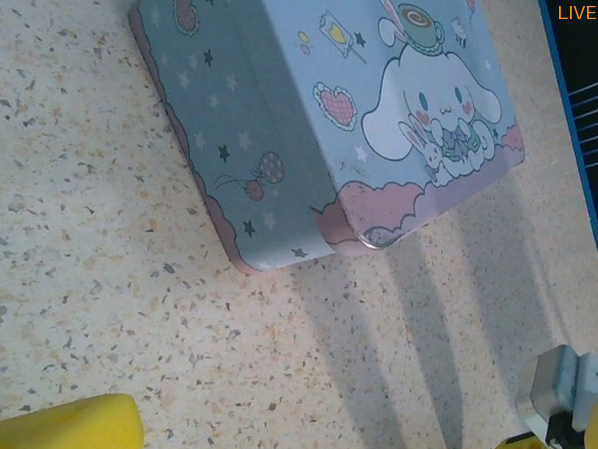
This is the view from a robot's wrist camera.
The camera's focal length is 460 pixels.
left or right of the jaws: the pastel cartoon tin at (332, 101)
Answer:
left
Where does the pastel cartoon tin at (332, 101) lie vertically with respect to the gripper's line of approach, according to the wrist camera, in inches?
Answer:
1.9 up
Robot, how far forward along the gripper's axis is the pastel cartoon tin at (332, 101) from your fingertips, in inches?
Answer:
3.5
